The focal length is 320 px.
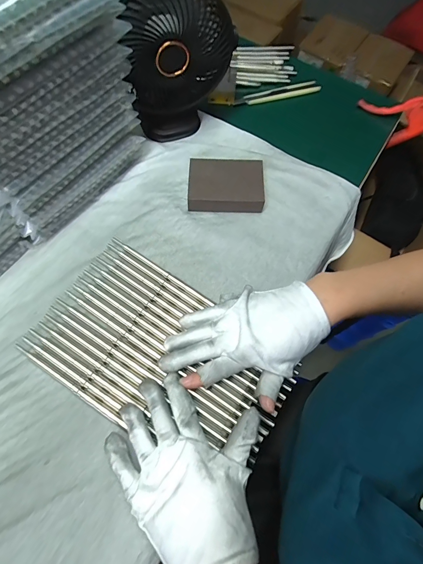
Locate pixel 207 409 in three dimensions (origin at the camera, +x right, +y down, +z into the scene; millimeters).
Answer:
(-4, 126, 316)

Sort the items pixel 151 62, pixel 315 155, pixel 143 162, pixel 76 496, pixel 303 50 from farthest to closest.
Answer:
pixel 303 50, pixel 315 155, pixel 143 162, pixel 151 62, pixel 76 496

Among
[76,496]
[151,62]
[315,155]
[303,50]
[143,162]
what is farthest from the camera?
[303,50]

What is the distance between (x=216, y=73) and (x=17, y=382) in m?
0.431

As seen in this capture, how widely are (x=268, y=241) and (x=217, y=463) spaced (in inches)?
9.87

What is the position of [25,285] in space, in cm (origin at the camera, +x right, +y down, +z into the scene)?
(-21.6, 0.4, 37.1)

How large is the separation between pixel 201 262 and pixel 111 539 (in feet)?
0.920

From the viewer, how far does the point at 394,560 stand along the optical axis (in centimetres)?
16.5

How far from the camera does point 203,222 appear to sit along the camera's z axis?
0.409m

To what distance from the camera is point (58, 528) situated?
27.4cm

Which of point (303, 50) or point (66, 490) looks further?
point (303, 50)

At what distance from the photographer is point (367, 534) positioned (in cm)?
17.9

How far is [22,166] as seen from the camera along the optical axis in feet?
1.007

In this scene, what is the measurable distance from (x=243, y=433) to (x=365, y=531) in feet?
0.359

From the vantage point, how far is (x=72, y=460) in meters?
0.295

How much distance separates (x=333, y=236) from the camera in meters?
0.414

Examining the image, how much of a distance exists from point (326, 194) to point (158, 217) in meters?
0.230

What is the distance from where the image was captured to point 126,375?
1.071ft

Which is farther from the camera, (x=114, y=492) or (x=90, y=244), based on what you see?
(x=90, y=244)

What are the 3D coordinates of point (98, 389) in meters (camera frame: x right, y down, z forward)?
(-0.114, 0.108, 0.320)

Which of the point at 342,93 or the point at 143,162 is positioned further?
the point at 342,93

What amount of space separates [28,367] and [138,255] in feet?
0.549

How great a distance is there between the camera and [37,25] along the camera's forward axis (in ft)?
0.788
